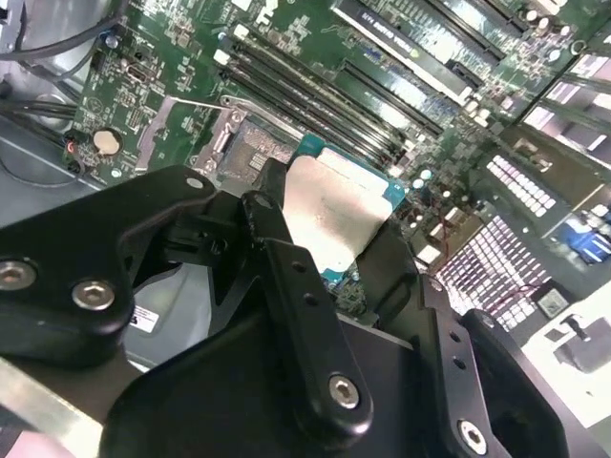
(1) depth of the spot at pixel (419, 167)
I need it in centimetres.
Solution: It's 30.3 centimetres away.
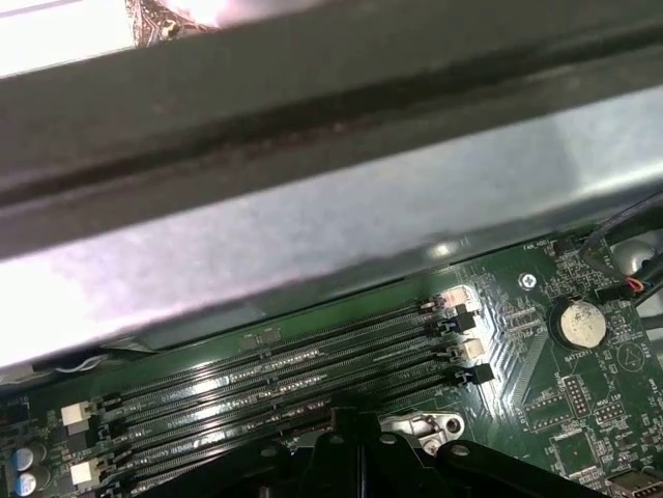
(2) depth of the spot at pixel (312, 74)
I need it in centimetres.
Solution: It's 2.8 centimetres away.
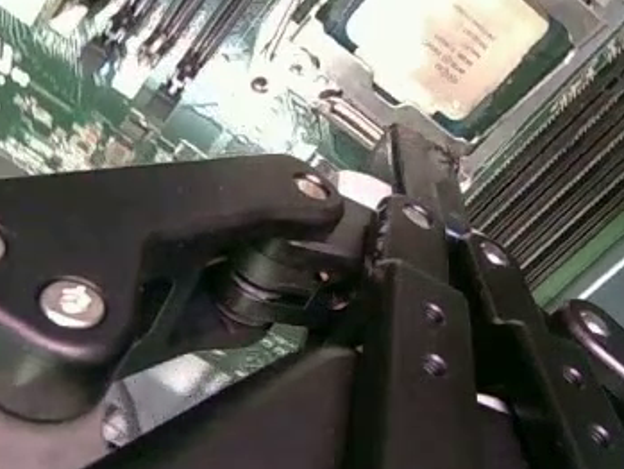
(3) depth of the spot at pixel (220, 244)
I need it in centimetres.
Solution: It's 9.9 centimetres away.
